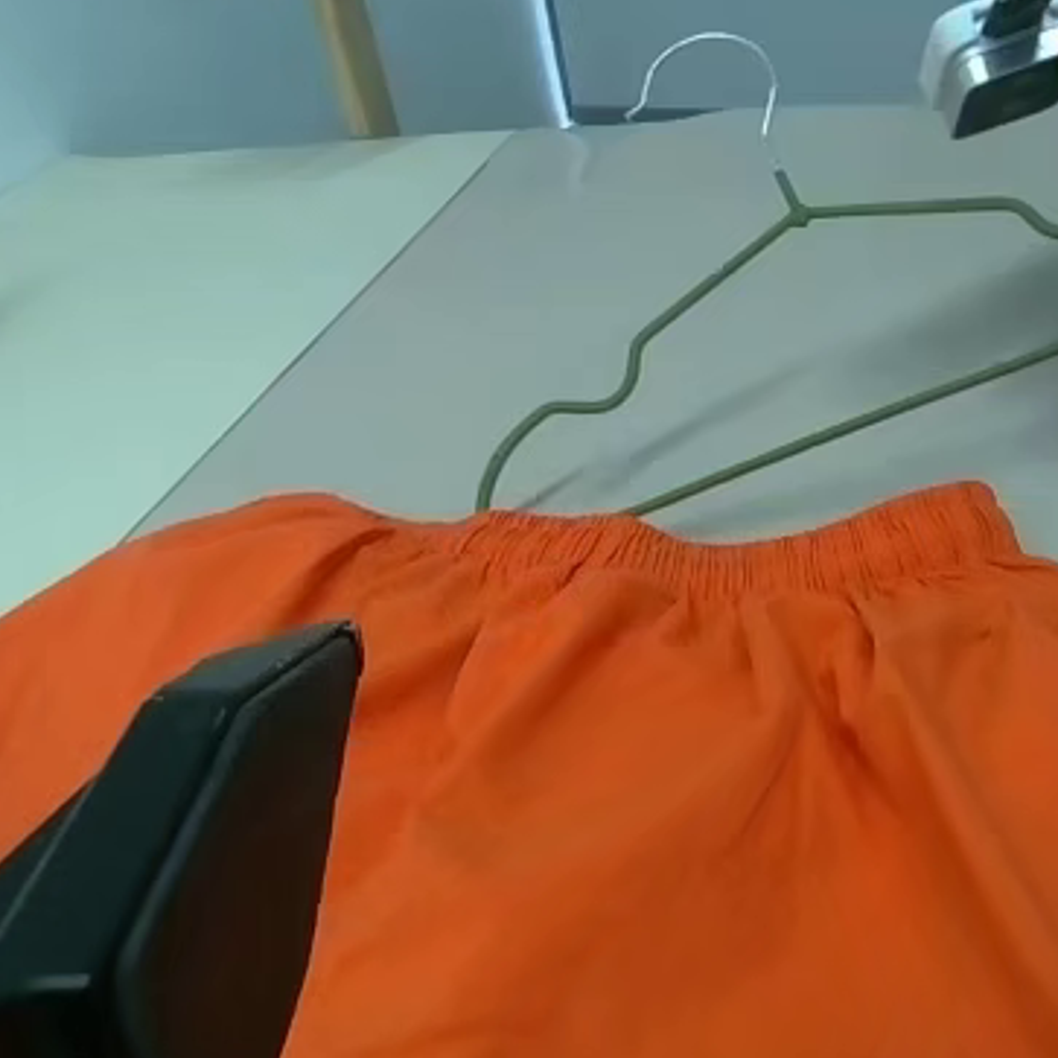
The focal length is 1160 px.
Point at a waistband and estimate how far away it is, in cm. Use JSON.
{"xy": [942, 529], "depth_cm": 33.3}
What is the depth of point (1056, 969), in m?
0.227
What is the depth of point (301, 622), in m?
0.353
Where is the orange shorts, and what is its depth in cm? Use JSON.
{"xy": [756, 904], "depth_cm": 25.9}
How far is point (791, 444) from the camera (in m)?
0.433
